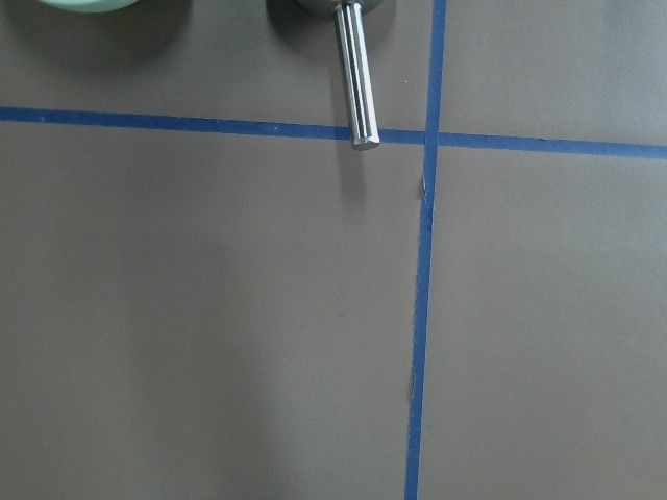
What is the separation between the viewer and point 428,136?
1.205 ft

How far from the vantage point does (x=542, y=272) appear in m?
0.378

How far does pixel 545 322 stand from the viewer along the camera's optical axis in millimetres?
380

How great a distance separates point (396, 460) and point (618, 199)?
0.886 ft

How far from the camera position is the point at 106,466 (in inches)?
14.28

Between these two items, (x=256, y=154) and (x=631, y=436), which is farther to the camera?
(x=631, y=436)

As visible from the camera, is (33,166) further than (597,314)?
No

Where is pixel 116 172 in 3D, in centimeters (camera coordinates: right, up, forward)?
(-16.0, 5.6, 35.3)

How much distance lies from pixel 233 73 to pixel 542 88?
235mm

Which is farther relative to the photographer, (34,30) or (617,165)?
(617,165)

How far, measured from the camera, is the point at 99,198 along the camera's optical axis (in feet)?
1.160

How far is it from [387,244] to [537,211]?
0.120 metres

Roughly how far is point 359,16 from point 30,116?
0.245 meters

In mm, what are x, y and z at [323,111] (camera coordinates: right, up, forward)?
(-8, 102, 361)

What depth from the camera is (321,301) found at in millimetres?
368

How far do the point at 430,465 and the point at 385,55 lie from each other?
319 millimetres

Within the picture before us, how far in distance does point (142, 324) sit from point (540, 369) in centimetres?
31.0

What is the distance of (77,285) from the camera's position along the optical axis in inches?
13.99

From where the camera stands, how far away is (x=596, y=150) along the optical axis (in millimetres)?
376

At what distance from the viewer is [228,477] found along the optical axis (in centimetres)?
36.9

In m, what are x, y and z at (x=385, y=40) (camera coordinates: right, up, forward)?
(0.038, 0.156, 0.362)
